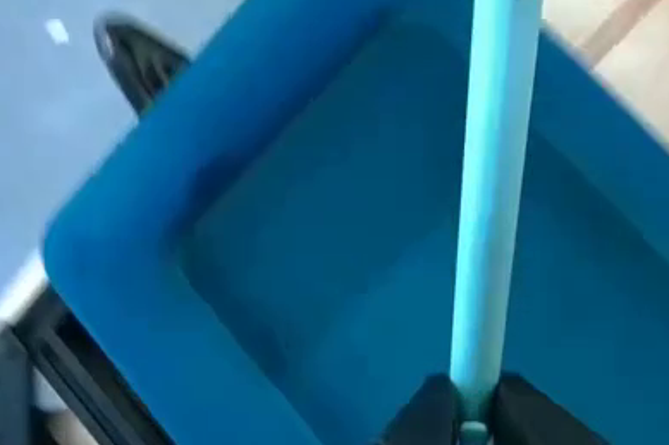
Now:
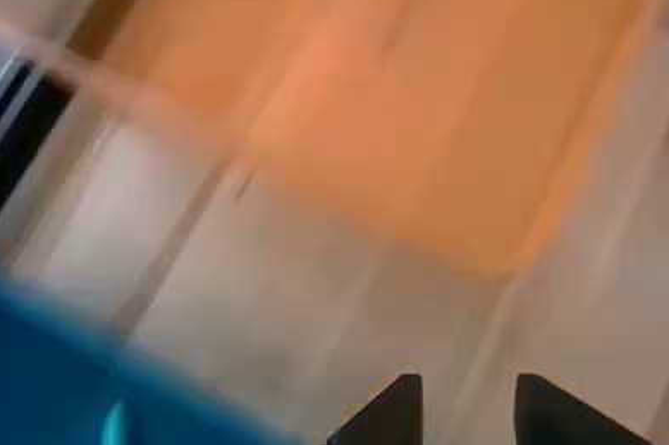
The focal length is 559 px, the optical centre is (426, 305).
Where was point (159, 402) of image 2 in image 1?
[563, 192]
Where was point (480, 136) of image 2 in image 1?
out of view
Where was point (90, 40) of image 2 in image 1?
out of view
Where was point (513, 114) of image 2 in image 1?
out of view
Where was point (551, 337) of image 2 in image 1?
out of view
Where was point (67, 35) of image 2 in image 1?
out of view
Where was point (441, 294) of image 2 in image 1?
out of view
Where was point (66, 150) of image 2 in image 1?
out of view
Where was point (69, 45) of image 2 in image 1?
out of view
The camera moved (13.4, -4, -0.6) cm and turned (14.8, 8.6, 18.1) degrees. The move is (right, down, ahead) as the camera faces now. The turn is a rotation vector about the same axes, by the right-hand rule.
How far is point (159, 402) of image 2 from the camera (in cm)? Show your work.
Same point in image 1: (563, 192)
Lens distortion: small
Corrected for the turn = (563, 192) rotated by (-14.8, -8.6, -18.1) degrees = (458, 314)
Shift in x = 458 − 159 = 299 px
Pixels from centre = 458 − 426 = 32 px
Depth = (focal length × move right − pixels from centre × move ahead) / shift = (559 × 13.4 − 32 × (-0.6)) / 299 = (7490.6 − (-19.2)) / 299 = 7509.8 / 299 = 25.1 cm
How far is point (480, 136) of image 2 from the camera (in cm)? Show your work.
Same point in image 1: out of view, so can't triangulate
Estimated depth ≈ 26.2 cm
